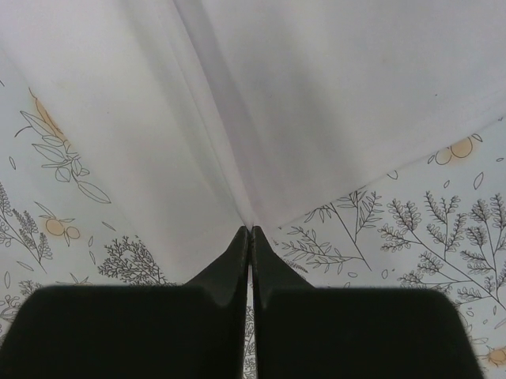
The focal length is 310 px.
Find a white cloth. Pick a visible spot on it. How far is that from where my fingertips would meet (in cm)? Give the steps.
Where the fingertips would meet: at (250, 232), depth ≈ 14.9 cm
White cloth: at (211, 110), depth ≈ 15.9 cm
Ahead = object depth - fingertip depth = 15.9 - 14.9 = 1.0 cm
Right of the fingertips ≈ -2.0 cm
Down from the fingertips ≈ -6.1 cm
Distance = √(ahead² + right² + down²) = √(1.0² + (-2.0)² + (-6.1)²) = 6.5 cm
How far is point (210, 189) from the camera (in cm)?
17.6
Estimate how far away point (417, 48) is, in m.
0.147
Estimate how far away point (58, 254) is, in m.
0.194
